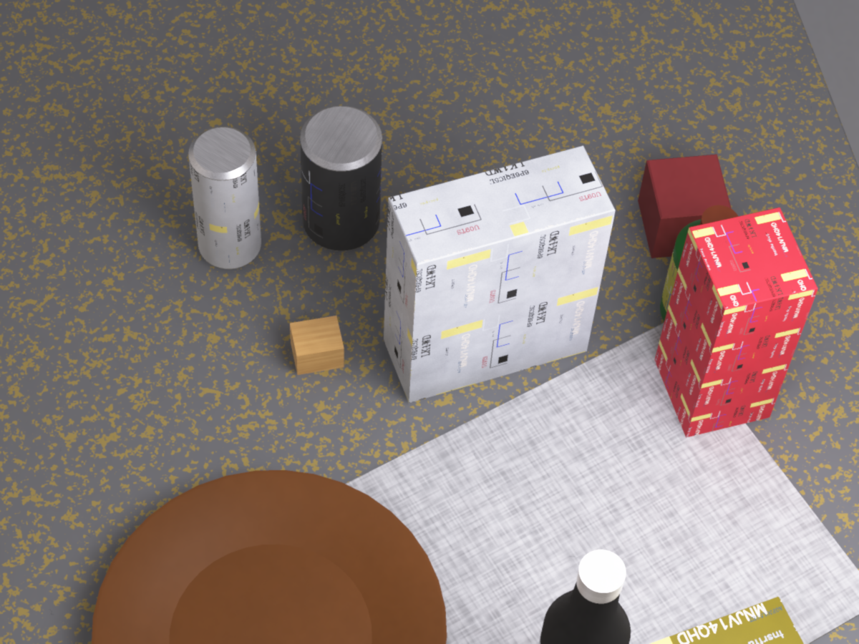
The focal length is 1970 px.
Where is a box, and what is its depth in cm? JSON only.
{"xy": [734, 320], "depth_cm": 143.6}
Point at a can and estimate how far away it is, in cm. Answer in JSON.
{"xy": [225, 197], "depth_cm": 156.2}
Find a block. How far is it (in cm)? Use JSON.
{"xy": [317, 345], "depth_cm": 158.3}
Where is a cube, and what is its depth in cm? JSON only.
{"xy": [678, 197], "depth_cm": 163.6}
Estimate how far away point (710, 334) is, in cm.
146.3
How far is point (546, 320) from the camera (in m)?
1.556
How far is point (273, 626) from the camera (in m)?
1.476
